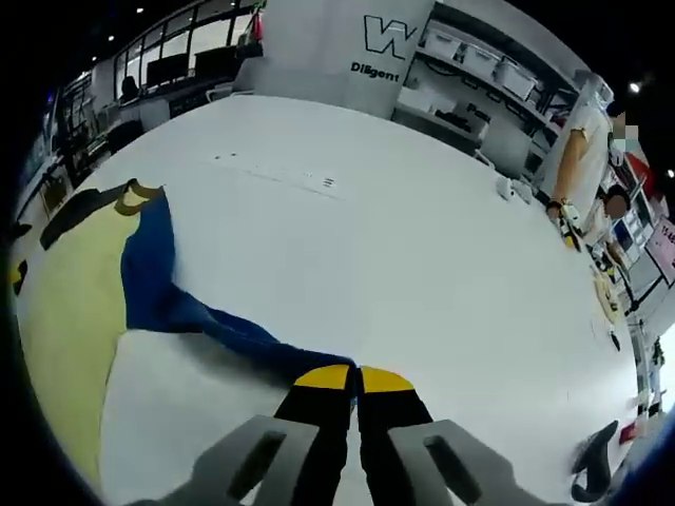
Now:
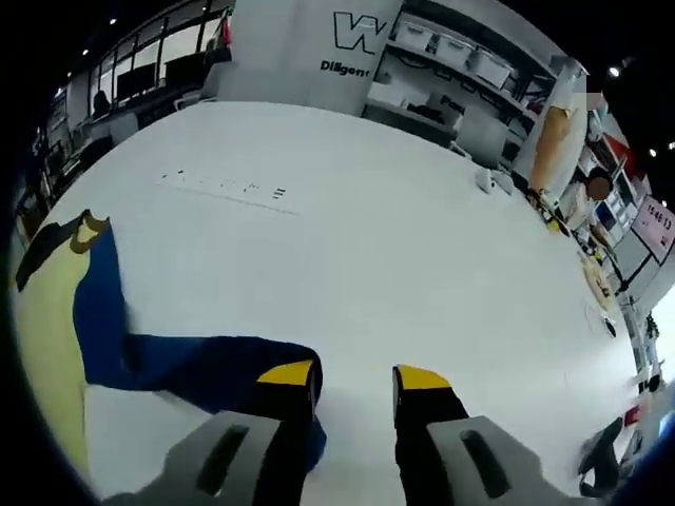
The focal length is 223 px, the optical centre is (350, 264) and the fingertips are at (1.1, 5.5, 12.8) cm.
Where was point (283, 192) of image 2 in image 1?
[331, 181]
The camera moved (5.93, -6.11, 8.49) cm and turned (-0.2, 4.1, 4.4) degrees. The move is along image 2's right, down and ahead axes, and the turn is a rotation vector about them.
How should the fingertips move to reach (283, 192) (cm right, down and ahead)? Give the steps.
Same point in image 1: (331, 181)
Lens distortion: too large to triangulate
Depth by eye ≈ 29.2 cm
Right of the camera ≈ -9.4 cm
Down from the camera ≈ -10.1 cm
Offset = (right, down, depth) − fingertips = (-9.4, -10.1, 29.2) − (1.1, 5.5, 12.8) = (-10.5, -15.6, 16.4) cm
Is that point where the fingertips would close? no
